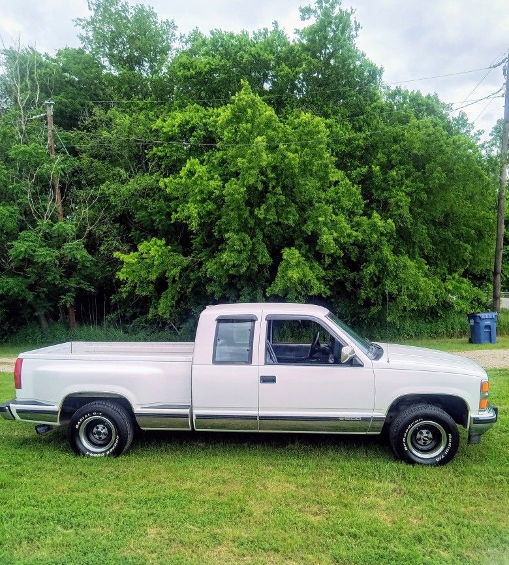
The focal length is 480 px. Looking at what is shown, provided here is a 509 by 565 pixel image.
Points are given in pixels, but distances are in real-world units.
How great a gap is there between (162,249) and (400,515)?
14599 mm

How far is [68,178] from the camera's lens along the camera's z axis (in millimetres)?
21203

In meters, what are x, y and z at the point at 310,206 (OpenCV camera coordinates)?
(1.96, -2.66, 16.86)

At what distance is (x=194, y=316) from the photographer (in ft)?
65.9

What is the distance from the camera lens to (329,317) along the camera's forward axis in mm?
5879

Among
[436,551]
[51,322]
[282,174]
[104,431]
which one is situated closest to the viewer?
[436,551]

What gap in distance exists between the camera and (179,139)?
20453 millimetres

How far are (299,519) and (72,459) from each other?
9.42 feet

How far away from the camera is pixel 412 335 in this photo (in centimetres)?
1945

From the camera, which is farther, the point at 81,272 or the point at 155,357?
the point at 81,272

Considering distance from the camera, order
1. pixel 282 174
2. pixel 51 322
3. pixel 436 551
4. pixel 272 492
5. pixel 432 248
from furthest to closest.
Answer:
1. pixel 51 322
2. pixel 432 248
3. pixel 282 174
4. pixel 272 492
5. pixel 436 551

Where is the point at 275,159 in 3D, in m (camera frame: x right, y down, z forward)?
(0.68, -4.05, 15.84)

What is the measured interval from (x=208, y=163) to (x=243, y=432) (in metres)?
13.5

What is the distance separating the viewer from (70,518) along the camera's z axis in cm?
425

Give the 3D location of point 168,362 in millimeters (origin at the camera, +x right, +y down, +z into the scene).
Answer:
(-1019, 946, 5660)

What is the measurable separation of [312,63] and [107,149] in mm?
9754

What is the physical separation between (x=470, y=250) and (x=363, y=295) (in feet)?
17.6

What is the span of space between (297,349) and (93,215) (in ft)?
53.6

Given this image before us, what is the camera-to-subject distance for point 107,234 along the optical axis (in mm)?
21000

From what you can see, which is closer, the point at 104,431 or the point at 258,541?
the point at 258,541

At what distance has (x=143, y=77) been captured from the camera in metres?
25.1

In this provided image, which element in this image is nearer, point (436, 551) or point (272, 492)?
point (436, 551)

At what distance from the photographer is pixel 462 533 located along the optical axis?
3.99 m
